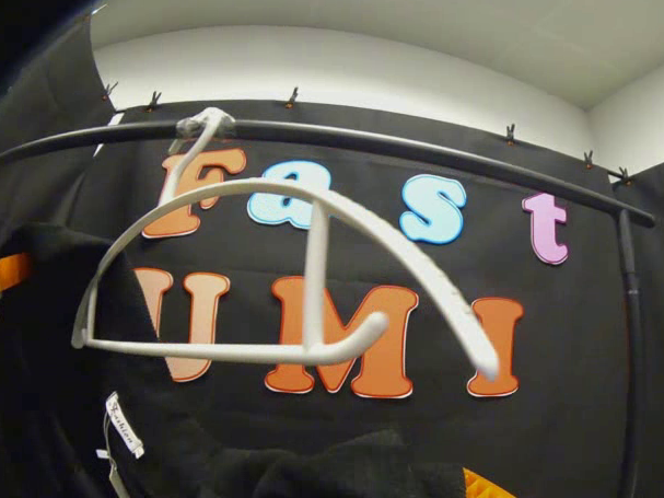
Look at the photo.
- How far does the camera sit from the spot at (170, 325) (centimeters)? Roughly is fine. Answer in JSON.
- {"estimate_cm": 86}
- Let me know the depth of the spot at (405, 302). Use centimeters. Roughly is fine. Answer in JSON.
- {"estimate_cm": 88}
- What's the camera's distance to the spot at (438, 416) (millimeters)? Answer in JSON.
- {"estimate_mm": 739}
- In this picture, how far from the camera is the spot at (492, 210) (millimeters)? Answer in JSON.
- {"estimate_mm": 1120}
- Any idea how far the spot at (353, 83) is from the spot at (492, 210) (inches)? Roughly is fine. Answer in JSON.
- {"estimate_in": 52}
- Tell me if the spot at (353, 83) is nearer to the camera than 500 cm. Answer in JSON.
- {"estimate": true}
